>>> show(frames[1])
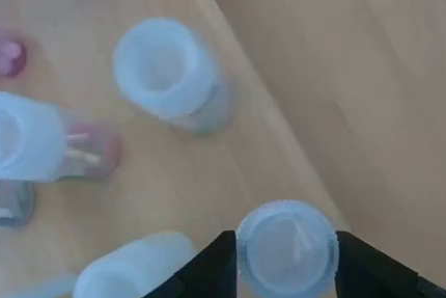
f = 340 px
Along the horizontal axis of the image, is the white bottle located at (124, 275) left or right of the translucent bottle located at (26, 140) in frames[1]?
right
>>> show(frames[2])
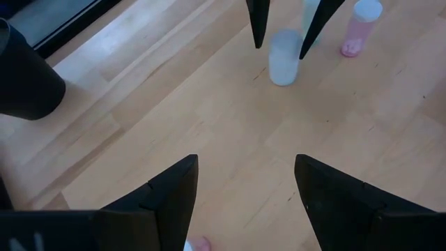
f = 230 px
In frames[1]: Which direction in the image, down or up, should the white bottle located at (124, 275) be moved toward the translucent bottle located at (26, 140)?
up
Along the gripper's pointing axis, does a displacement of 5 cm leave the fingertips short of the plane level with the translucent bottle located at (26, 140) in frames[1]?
no
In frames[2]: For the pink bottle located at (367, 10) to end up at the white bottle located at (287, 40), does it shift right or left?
left
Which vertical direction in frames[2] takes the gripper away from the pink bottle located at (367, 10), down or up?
down
